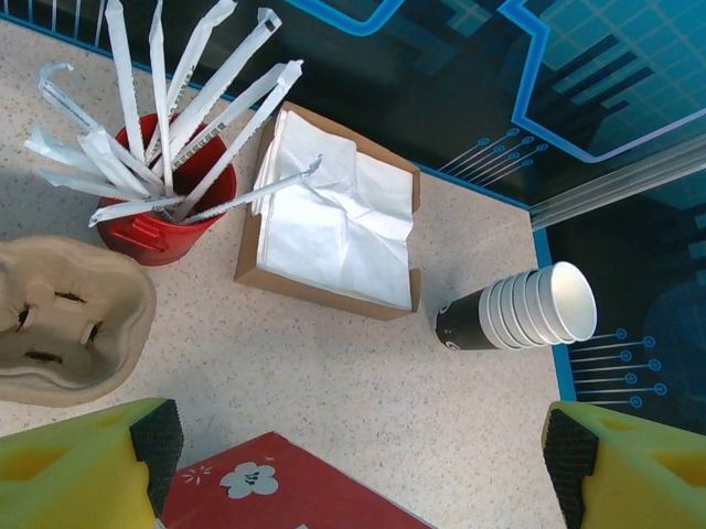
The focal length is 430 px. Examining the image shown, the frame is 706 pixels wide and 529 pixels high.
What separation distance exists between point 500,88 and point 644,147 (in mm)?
309

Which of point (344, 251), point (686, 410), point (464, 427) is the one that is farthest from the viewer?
point (686, 410)

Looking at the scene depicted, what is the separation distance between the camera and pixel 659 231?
2.292 feet

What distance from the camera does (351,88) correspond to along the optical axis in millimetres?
528

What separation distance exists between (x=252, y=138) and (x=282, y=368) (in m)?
0.27

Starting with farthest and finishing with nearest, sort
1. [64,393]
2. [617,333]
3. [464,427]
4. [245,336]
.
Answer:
[617,333]
[464,427]
[245,336]
[64,393]

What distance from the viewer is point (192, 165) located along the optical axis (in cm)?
37.6

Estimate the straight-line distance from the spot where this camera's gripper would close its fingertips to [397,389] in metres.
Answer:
0.46

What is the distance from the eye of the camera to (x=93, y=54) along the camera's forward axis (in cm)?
43.1

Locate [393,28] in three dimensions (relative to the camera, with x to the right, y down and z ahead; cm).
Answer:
(4.2, -24.7, 44.7)

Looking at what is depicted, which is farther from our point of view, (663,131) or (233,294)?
(663,131)

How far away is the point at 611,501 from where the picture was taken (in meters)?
0.07

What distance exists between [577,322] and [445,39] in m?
0.34

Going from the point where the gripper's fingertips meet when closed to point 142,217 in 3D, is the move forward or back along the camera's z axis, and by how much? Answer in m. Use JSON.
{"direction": "forward", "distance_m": 0.219}

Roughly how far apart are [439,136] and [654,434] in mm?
604

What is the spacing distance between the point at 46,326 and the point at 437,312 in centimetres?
45.7

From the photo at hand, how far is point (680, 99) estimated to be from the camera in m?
0.57

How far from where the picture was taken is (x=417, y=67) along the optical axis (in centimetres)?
50.1

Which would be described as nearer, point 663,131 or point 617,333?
point 663,131

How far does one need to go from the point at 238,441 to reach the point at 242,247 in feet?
0.63

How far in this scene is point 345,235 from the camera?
0.49m

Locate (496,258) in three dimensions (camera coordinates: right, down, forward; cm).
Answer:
(24.5, -0.9, 73.1)

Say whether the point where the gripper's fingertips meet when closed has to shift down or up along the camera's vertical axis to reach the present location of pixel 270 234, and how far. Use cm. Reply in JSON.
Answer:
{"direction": "up", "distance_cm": 6.5}

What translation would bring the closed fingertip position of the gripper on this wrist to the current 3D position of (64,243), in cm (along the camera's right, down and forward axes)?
(-20.0, -4.9, 20.1)

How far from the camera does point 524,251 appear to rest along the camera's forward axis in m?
0.79

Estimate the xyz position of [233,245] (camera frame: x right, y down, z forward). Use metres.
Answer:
(-0.129, -0.020, 0.462)

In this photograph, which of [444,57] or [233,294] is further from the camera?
[444,57]
